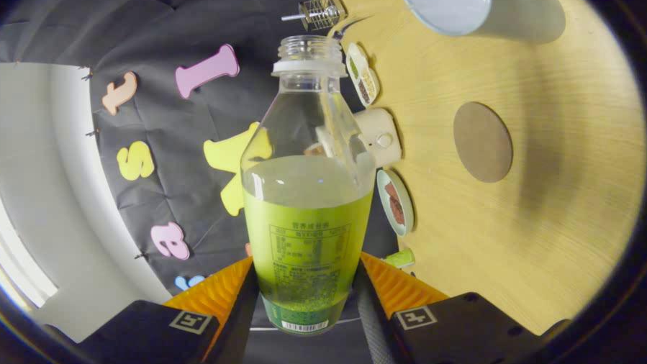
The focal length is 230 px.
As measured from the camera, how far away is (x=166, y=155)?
2.521ft

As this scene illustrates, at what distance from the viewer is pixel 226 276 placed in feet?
0.357

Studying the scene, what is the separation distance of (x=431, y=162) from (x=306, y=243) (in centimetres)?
44.0

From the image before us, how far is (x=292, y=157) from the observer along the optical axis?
0.085 meters

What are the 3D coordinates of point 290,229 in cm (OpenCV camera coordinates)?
(-1.3, 2.1, 8.9)

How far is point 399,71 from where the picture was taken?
0.418m

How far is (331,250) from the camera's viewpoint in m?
0.095

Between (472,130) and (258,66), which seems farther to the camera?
(258,66)

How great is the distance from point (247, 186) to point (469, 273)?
467mm

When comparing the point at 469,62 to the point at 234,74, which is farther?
the point at 234,74

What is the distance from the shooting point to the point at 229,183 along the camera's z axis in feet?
2.638

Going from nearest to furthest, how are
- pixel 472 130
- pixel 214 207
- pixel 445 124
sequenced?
1. pixel 472 130
2. pixel 445 124
3. pixel 214 207

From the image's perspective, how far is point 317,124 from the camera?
3.43 inches

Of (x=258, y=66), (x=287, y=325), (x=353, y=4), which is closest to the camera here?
(x=287, y=325)

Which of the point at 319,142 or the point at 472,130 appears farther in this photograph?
the point at 472,130

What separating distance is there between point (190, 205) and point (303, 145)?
3.049 feet

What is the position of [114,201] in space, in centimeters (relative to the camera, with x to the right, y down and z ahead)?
(-107.8, 15.9, 83.4)

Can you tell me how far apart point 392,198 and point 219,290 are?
0.631m

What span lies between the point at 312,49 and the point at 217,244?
0.991m

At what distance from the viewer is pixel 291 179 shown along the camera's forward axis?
0.084m

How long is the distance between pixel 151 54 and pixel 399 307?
1147 millimetres

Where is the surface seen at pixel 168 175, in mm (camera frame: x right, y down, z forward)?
(-632, -17, 795)

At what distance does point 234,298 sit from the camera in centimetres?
9.0
